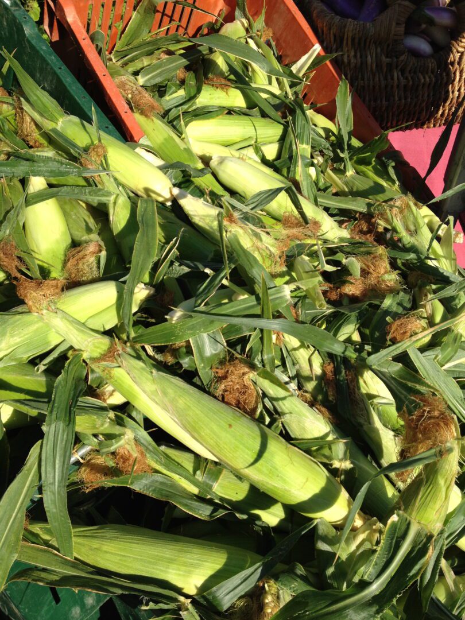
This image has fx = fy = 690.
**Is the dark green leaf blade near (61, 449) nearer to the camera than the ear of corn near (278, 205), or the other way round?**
the dark green leaf blade

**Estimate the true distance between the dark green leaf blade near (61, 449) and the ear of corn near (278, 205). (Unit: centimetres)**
31.9 cm

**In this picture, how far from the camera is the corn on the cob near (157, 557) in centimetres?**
51.8 cm

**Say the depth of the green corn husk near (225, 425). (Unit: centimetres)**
52.6 cm

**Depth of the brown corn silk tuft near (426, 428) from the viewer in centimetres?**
53.7 cm

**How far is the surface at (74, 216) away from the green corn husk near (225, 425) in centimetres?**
23.1 cm

